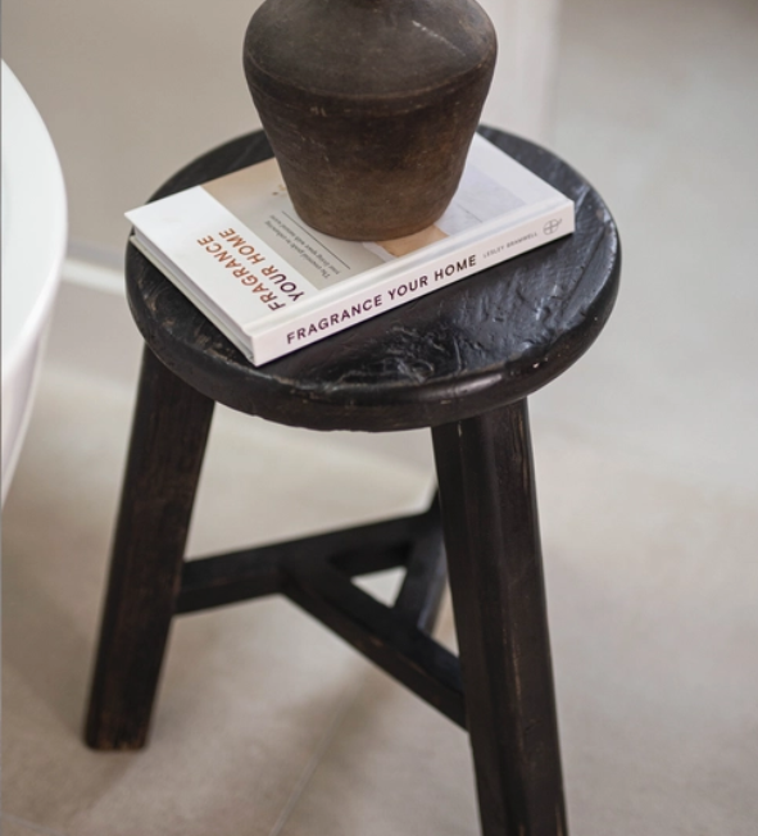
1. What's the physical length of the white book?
22.2 centimeters
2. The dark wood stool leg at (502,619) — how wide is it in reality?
5.1 centimeters
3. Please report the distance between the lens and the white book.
87.7 centimeters
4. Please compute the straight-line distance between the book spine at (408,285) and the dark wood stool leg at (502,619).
20.5 centimeters
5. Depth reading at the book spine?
87.9 centimeters
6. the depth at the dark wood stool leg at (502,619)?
94.7 centimeters
